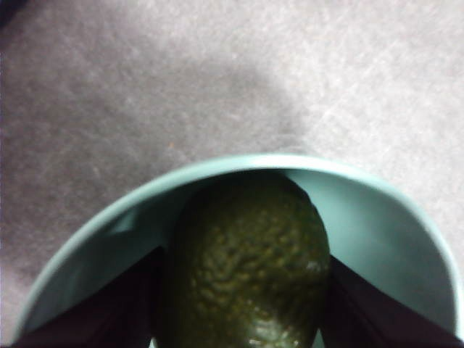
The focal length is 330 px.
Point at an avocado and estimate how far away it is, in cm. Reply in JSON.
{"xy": [247, 259], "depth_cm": 7.7}
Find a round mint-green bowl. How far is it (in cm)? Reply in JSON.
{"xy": [380, 233], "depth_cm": 14.0}
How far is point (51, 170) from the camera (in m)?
0.12
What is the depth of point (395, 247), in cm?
14.2
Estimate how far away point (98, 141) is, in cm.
12.3
